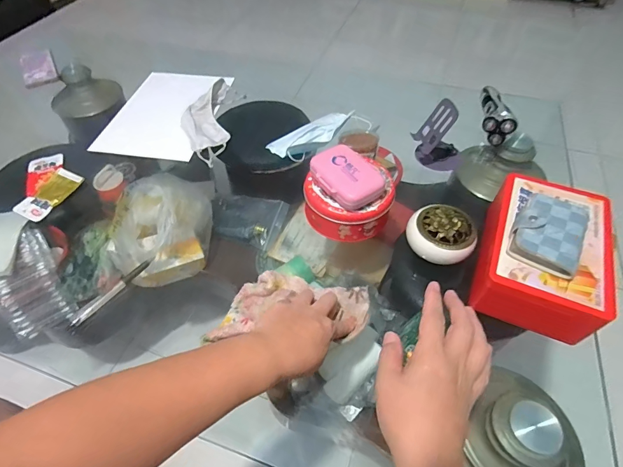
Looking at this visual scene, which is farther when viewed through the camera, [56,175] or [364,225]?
[56,175]

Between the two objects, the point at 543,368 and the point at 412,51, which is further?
the point at 412,51

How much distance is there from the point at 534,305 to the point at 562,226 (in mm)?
102

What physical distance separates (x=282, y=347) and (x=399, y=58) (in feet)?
8.681

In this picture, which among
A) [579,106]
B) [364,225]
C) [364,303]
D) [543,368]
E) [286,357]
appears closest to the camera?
[286,357]

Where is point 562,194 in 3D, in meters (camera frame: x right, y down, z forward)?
(0.343, -0.054, 0.517)

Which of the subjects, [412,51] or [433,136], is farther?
[412,51]

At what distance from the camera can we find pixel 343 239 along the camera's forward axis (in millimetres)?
551

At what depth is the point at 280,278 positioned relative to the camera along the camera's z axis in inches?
19.65

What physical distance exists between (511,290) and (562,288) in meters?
0.050

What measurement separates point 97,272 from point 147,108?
367 millimetres

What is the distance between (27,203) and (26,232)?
87mm

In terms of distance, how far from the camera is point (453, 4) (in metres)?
2.259

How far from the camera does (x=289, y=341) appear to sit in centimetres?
35.7

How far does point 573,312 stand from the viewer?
0.418 metres

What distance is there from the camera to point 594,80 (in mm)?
2126

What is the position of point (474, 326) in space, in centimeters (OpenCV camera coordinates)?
(14.3, 8.2, 33.0)

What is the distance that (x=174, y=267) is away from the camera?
2.212ft

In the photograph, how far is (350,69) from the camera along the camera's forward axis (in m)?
1.773

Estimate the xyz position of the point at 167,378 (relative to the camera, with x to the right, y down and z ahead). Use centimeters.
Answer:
(-10.8, 10.9, 26.7)

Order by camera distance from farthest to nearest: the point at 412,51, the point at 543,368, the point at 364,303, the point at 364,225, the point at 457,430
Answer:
1. the point at 412,51
2. the point at 543,368
3. the point at 364,225
4. the point at 364,303
5. the point at 457,430

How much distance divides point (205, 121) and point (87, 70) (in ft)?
1.359

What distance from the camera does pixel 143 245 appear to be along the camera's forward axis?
2.278ft
